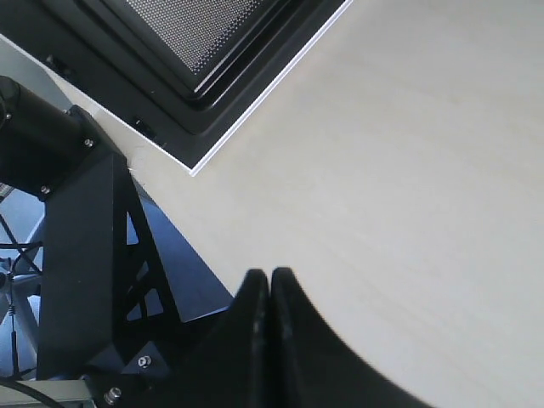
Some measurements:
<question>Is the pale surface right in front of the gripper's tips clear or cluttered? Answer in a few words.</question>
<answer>Clear, nothing on it</answer>
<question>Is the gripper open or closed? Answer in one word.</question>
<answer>Closed</answer>
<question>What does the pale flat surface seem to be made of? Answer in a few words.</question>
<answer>Light wood or laminate</answer>
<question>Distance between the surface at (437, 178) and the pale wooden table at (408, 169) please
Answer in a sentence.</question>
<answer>They're about 2.4 cm apart.</answer>
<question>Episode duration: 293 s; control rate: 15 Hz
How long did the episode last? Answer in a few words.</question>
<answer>293 s</answer>
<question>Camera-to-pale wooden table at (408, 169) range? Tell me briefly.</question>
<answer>35.0 cm, roughly.</answer>
